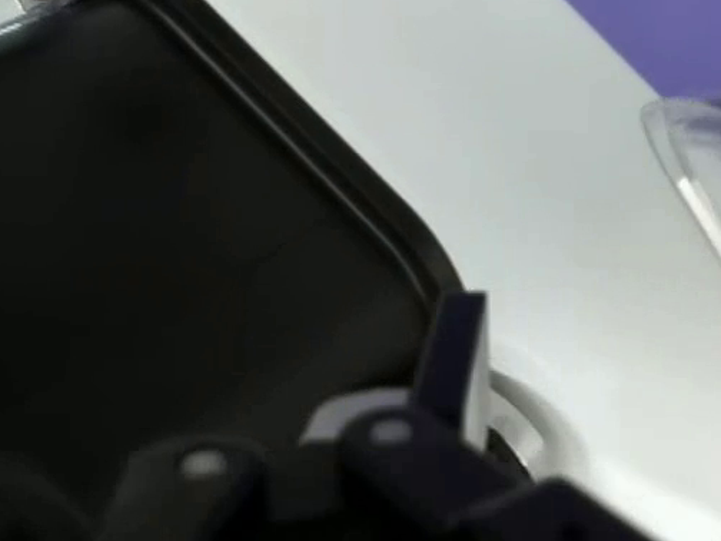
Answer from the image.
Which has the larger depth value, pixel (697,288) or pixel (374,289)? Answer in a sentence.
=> Seen from the camera, of pixel (697,288) and pixel (374,289) the further one is pixel (374,289).
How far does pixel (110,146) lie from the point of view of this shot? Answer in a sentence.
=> The distance between the camera and pixel (110,146) comes out to 49.6 cm.
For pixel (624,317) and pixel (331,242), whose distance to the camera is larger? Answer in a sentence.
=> In terms of distance to the camera, between pixel (624,317) and pixel (331,242) the larger belongs to pixel (331,242).
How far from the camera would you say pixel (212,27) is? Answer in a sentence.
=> The distance between the lens and pixel (212,27) is 52.0 cm.
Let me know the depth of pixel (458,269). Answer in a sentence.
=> In camera coordinates, pixel (458,269) has a depth of 48.9 cm.
